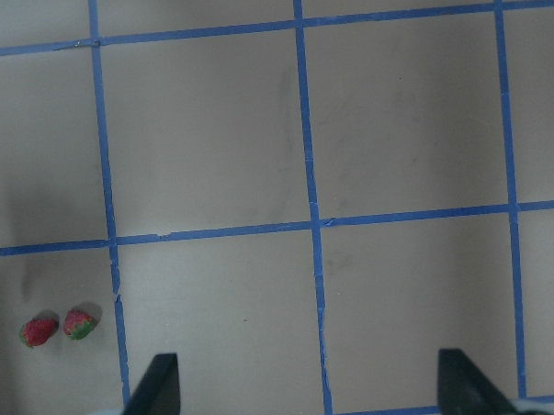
depth from camera for the surface at column 208, row 353
51.5 centimetres
Does the camera see the surface at column 373, row 399 at a greater distance than the surface at column 465, row 399?
yes
Let me know the depth of the surface at column 107, row 70.
50.4 centimetres
What's the depth of the surface at column 463, row 38 in this frame?
50.4 centimetres
Tell me how far into the scene the surface at column 274, row 108 sits, measured from the camera.
50.6 centimetres
What distance separates the surface at column 265, row 164 from the camera?
50.9 centimetres
What distance separates the surface at column 107, row 70 from the surface at column 465, row 399?
50.7 centimetres
Tell me the distance between the surface at column 265, row 164 and the surface at column 463, row 38.
27.6 centimetres
